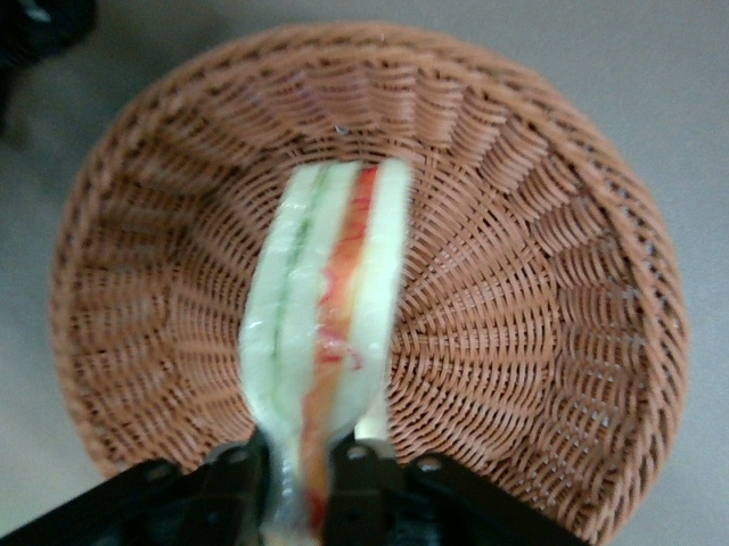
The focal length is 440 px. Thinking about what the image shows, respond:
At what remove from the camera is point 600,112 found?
20.9 cm

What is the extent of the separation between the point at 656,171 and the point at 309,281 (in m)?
0.182

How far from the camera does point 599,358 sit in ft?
0.669

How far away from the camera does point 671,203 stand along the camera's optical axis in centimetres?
21.4

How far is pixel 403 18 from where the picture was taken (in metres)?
0.213

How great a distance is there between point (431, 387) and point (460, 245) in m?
0.079

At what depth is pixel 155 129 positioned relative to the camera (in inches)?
7.56

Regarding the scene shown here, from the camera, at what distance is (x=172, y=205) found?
22.9cm

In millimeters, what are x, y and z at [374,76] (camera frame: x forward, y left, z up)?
(179, -3, 82)

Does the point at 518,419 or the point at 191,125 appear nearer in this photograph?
the point at 191,125

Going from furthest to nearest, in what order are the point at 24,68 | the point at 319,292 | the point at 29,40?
the point at 24,68, the point at 29,40, the point at 319,292

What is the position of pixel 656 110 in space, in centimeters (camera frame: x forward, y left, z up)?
(20.6, -13.6, 7.9)

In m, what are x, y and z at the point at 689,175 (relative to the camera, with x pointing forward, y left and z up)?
(0.210, -0.154, 0.050)

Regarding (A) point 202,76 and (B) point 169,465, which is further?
(A) point 202,76

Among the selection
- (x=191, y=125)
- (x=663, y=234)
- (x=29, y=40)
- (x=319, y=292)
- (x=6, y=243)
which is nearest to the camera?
(x=319, y=292)

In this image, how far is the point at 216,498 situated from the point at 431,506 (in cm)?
4.6

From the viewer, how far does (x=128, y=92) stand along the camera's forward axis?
0.789 ft

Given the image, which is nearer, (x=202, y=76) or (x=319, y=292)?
(x=319, y=292)

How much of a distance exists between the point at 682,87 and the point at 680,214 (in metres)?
0.059

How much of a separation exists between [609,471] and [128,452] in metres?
0.245

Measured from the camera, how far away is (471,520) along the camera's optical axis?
0.297 feet

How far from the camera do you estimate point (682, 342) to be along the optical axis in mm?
175

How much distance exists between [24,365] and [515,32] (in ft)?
1.173
